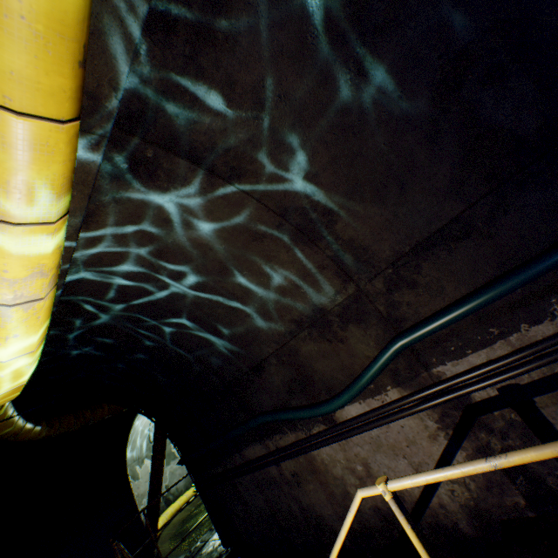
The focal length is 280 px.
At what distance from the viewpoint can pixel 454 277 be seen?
7.52 feet

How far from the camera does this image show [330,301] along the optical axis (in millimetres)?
2920

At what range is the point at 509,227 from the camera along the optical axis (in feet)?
6.70

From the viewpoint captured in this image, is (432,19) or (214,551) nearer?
(432,19)

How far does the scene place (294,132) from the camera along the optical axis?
6.97 ft

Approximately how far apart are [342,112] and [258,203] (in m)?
0.97

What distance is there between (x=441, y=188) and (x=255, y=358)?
111 inches

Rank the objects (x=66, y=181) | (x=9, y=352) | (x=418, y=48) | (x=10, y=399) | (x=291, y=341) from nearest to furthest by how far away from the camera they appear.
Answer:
(x=66, y=181)
(x=9, y=352)
(x=418, y=48)
(x=10, y=399)
(x=291, y=341)

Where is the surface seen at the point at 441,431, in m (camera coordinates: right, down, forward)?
(1.49, 1.39, 2.55)

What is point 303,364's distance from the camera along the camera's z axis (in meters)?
3.33

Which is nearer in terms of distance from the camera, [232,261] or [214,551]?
[232,261]

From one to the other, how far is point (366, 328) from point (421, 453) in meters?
1.29

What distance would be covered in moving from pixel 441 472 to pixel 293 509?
11.4ft

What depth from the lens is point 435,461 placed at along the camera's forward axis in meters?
2.62

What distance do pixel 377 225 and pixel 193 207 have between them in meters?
1.64

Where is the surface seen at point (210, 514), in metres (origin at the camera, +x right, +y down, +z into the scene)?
(-1.26, 4.33, 5.12)

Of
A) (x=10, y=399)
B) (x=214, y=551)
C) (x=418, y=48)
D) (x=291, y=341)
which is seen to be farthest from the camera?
(x=214, y=551)

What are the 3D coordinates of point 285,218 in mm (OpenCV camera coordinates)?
(61, -565, 2604)

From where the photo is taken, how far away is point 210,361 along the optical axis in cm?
408

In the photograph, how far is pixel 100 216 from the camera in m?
2.34

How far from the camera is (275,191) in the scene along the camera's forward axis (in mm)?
2443

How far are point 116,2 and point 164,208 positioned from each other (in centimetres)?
138
